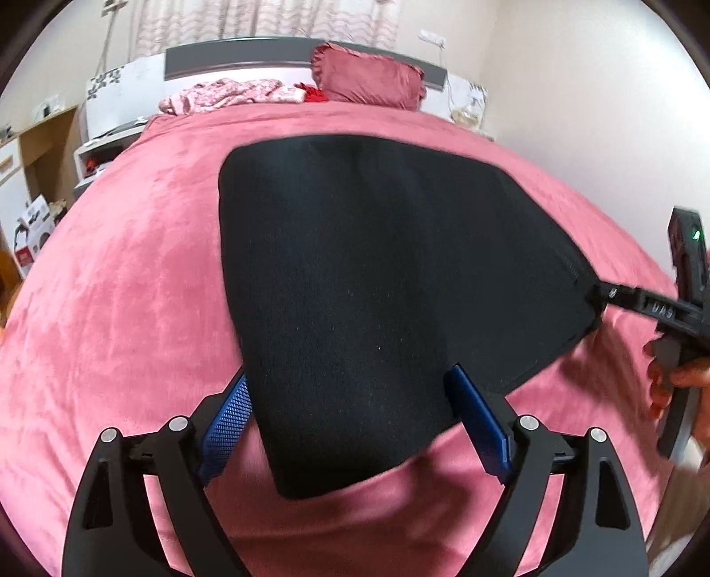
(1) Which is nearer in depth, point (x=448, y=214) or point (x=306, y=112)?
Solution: Point (x=448, y=214).
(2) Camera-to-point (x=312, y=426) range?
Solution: 10cm.
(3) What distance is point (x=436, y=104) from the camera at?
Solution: 162cm.
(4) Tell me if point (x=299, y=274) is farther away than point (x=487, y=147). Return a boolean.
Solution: False
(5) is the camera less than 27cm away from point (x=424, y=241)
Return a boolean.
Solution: True
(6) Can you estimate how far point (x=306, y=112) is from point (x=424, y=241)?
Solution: 88cm.
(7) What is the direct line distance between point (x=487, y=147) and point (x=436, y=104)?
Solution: 110cm.
